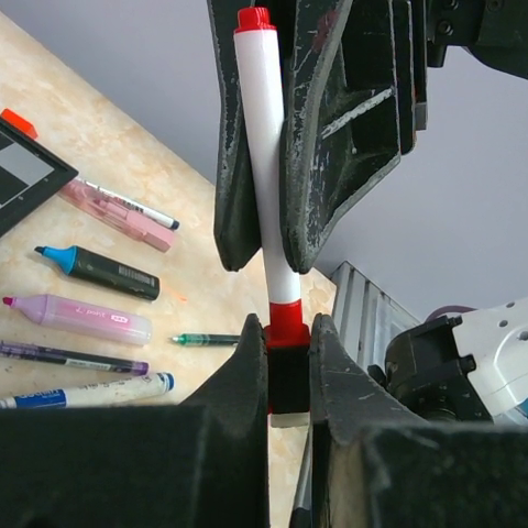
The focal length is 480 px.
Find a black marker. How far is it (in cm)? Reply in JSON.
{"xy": [83, 264], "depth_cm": 36.2}
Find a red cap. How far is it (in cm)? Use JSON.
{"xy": [257, 22], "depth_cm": 10.9}
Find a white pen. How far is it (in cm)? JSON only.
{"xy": [131, 204], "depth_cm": 45.4}
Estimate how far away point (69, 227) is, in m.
0.398
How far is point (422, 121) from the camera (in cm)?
17.0
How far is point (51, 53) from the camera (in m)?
0.551
